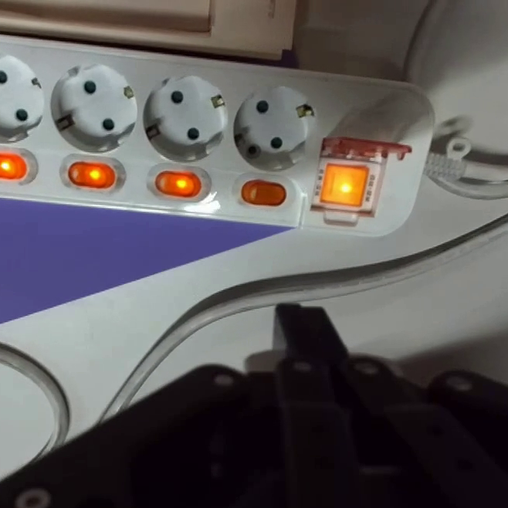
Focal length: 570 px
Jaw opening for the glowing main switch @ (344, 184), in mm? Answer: approx. 21 millimeters
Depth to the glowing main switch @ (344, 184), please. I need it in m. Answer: approx. 0.273 meters
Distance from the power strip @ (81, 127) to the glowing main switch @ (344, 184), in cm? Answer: approx. 13.1 centimeters
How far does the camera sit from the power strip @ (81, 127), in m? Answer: approx. 0.278 meters
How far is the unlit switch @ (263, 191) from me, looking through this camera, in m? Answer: approx. 0.278 meters
